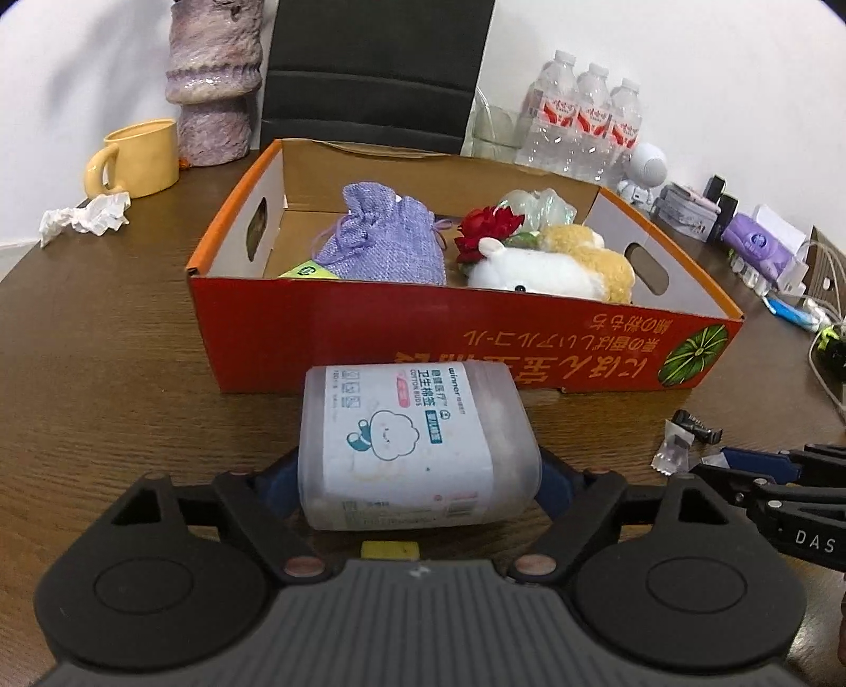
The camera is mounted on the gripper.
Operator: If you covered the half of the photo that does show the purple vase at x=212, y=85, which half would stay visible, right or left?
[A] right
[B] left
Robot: [A] right
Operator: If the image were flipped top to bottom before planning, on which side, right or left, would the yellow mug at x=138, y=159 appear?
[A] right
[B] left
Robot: [B] left
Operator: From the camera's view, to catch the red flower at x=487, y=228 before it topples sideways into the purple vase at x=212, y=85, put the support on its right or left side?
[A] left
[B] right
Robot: [A] left
